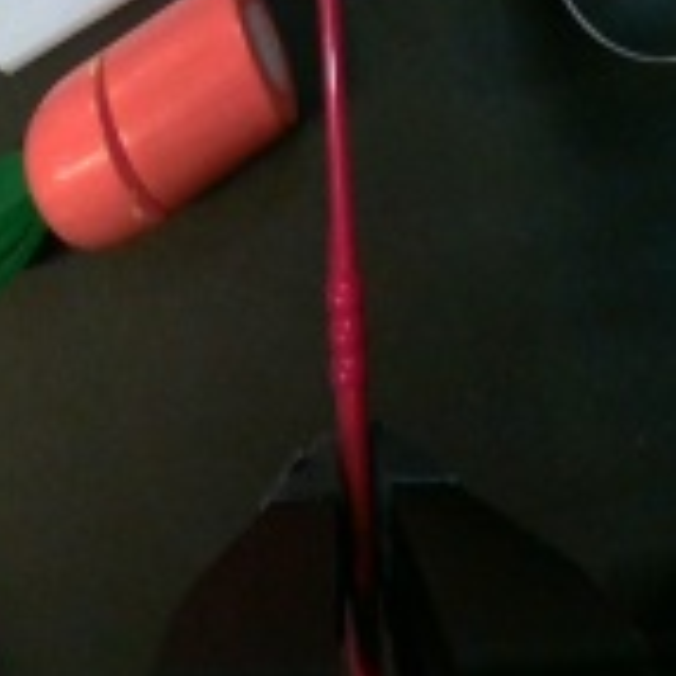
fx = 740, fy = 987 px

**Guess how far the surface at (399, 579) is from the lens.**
Depth: 10.3 cm.

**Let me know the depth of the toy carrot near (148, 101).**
The camera is 18.6 cm from the toy carrot near (148, 101).

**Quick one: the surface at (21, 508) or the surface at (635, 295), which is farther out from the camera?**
Farther: the surface at (21, 508)

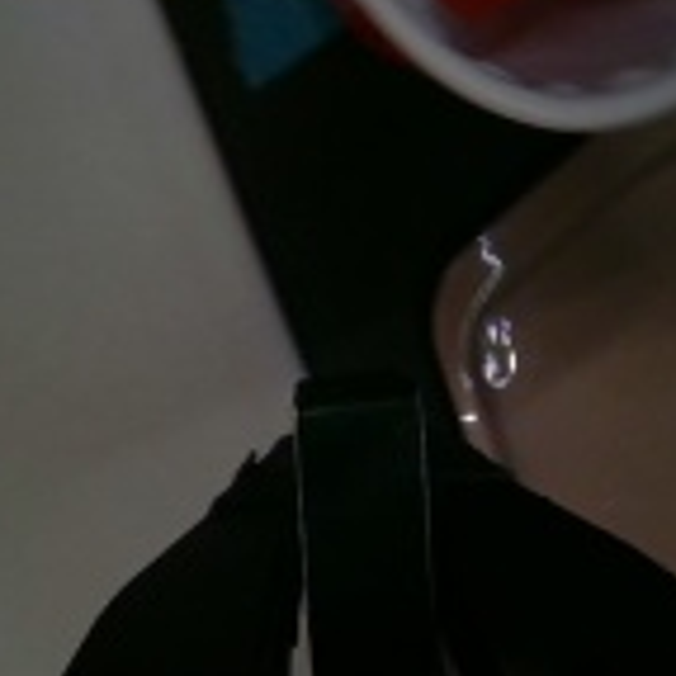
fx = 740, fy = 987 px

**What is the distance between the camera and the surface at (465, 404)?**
I'd say 21.8 cm.

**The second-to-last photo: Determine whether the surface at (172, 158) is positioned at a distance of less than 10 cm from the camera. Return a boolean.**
False

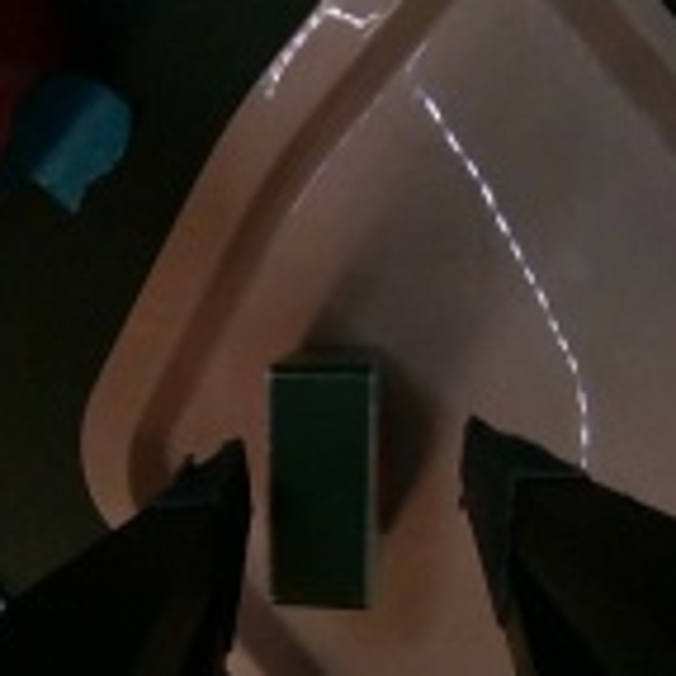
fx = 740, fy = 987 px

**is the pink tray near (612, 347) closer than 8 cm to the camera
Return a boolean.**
False

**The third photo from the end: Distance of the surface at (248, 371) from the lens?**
Maybe 23.2 cm.

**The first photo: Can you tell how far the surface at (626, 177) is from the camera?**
It's 19.0 cm away.

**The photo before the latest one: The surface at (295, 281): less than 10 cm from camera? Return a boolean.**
False

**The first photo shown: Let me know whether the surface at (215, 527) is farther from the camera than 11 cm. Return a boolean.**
True

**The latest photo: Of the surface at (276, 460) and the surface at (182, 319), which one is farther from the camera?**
Looks like the surface at (182, 319).

